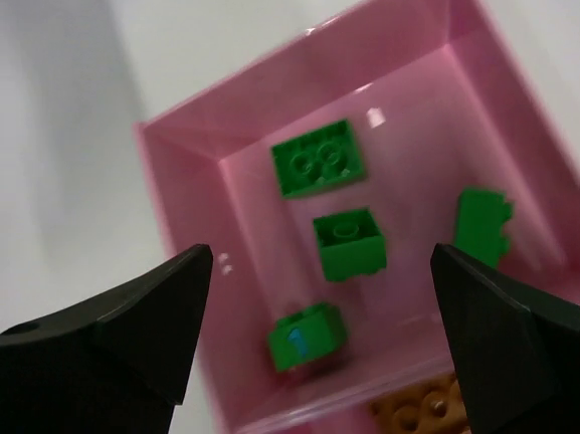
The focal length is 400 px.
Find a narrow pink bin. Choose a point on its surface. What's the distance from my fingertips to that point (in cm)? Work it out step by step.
Where the fingertips would meet: pixel (321, 255), depth ≈ 14.9 cm
Narrow pink bin: pixel (412, 64), depth ≈ 23.1 cm
Forward = object depth − fingertip depth = 23.1 − 14.9 = 8.2 cm
Right of the fingertips ≈ 5.2 cm
Down from the fingertips ≈ -9.9 cm
Total distance = √(forward² + right² + down²) = √(8.2² + 5.2² + (-9.9)²) = 13.9 cm
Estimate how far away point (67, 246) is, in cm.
28.6
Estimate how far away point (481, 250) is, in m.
0.176
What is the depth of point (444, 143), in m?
0.222
